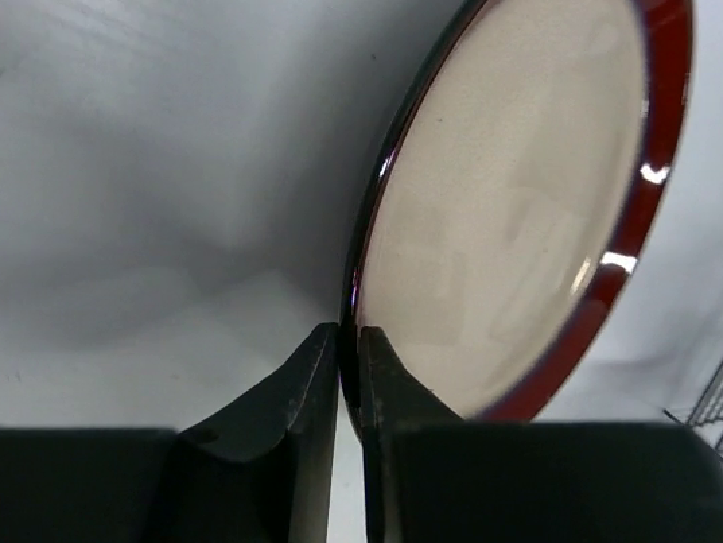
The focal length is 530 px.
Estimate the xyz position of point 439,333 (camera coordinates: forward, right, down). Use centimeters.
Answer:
(20.6, 3.1, 2.4)

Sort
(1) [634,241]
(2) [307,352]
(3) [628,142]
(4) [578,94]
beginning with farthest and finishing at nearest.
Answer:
(1) [634,241]
(3) [628,142]
(4) [578,94]
(2) [307,352]

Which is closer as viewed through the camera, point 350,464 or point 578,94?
point 578,94

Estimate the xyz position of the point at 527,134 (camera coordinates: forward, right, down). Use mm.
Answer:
(190, 60, -50)

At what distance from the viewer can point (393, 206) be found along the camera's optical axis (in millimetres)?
161

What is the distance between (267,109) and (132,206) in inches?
1.74

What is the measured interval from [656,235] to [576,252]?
3.71 inches

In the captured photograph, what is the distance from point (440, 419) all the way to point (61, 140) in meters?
0.105

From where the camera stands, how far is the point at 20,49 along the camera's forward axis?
0.110m

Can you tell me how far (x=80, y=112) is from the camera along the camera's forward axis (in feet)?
0.397

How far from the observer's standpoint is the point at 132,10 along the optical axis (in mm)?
118

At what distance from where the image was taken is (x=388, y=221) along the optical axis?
162 millimetres

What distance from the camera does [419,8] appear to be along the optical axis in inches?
6.22

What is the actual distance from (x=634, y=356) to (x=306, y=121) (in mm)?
313

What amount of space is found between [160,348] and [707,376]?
0.507 meters

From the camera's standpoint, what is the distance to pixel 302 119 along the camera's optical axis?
15.2cm

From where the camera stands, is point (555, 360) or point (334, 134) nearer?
point (334, 134)

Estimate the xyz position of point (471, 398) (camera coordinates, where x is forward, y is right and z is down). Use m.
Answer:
(0.236, 0.050, 0.057)

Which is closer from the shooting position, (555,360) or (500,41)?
(500,41)

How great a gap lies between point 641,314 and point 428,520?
0.358 m

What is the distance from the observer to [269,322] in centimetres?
17.6

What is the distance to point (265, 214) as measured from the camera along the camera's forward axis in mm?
158

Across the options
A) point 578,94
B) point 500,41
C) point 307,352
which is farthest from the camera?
point 578,94
